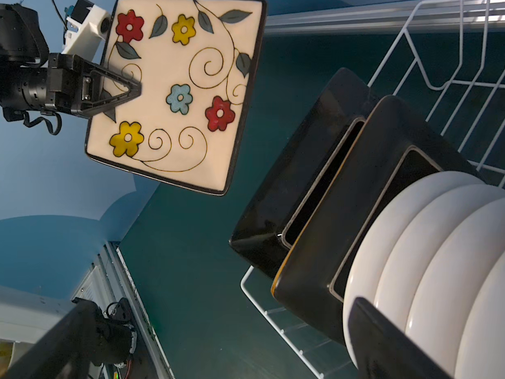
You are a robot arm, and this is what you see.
How deep is the outermost black-backed square plate seen at (184, 43) relative to the fingertips, in the gripper's pointing direction in mm? -> 298 mm
Sideways adjustment for the outermost black-backed square plate seen at (184, 43) in mm? -> left 33 mm
